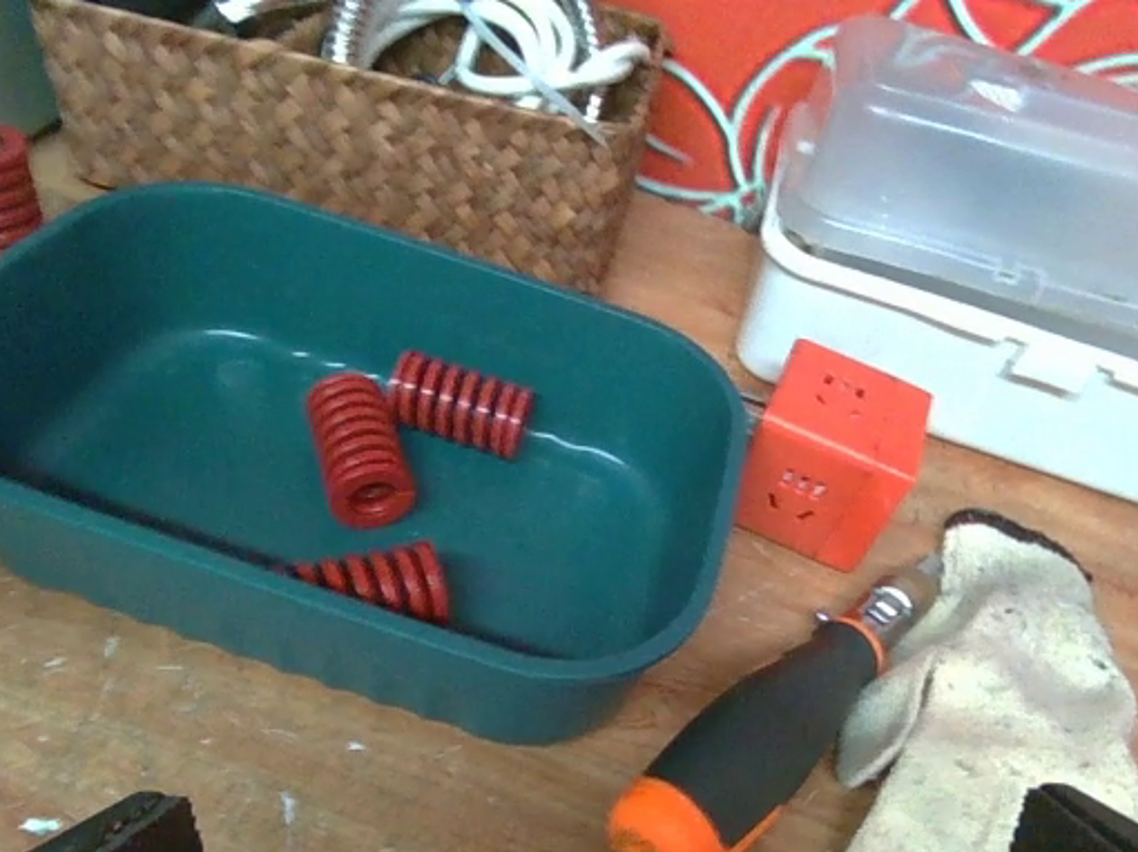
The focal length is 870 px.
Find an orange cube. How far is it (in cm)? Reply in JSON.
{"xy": [831, 453], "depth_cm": 31.2}
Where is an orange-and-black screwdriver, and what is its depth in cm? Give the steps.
Location: (773, 734)
Edges: (748, 676), (827, 755)
Size in the image = √((827 - 748)² + (755 - 676)²) = 112 px
Actual size ≈ 3.4 cm
Distance = focal length × actual size / size in the image = 870 × 3.4 / 112 = 26.4 cm
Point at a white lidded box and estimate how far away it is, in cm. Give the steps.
Location: (1052, 293)
Edges: (999, 456), (1111, 84)
Size in the image = √((1111 - 999)² + (456 - 84)²) = 388 px
Actual size ≈ 17.1 cm
Distance = focal length × actual size / size in the image = 870 × 17.1 / 388 = 38.3 cm
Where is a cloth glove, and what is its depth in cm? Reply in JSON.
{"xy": [996, 734], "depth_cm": 27.1}
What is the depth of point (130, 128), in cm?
38.1
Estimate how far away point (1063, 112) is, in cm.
35.0
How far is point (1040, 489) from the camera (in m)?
0.41
